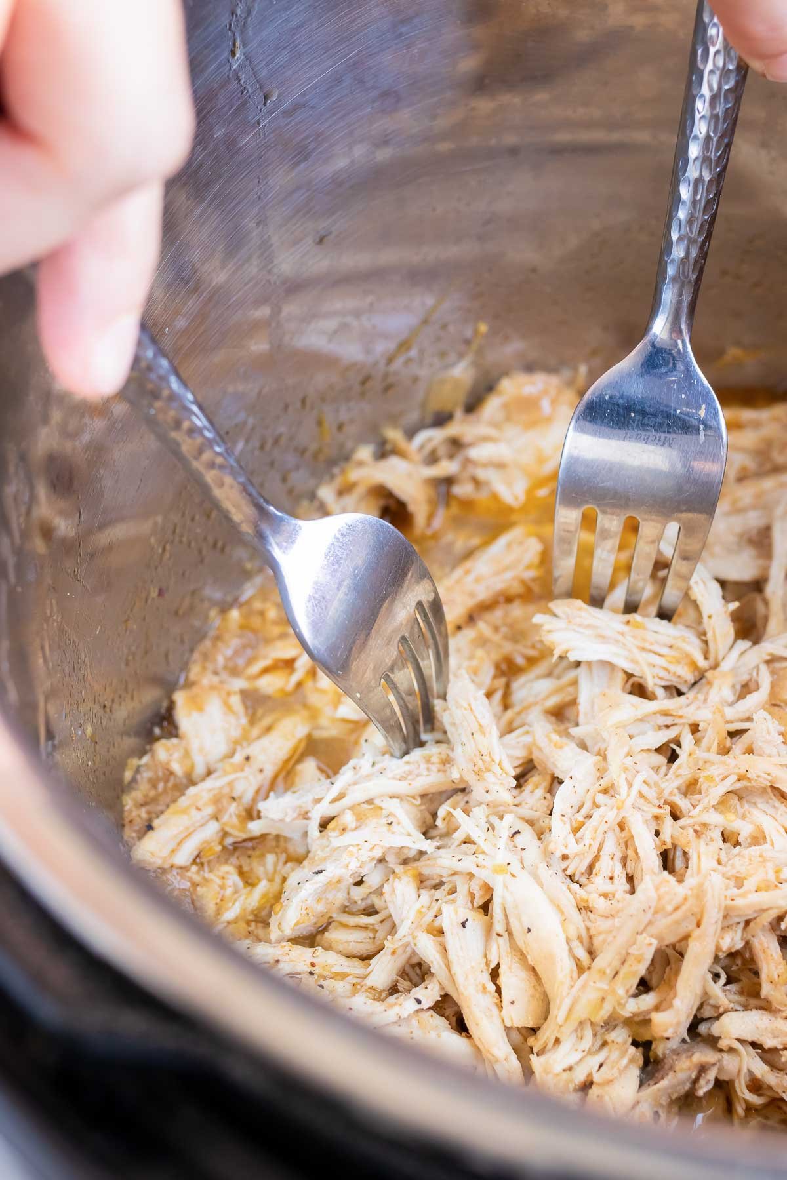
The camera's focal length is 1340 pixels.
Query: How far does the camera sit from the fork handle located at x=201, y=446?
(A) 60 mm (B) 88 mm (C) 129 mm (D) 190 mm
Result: (D) 190 mm
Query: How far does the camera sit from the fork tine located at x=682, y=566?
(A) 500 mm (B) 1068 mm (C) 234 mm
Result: (C) 234 mm
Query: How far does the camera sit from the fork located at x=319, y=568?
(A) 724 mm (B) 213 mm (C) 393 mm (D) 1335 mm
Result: (B) 213 mm
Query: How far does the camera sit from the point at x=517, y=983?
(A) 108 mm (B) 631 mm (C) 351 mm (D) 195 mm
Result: (D) 195 mm
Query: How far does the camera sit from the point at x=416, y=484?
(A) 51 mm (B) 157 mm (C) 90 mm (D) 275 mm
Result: (D) 275 mm
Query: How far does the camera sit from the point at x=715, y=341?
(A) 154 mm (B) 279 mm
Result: (B) 279 mm
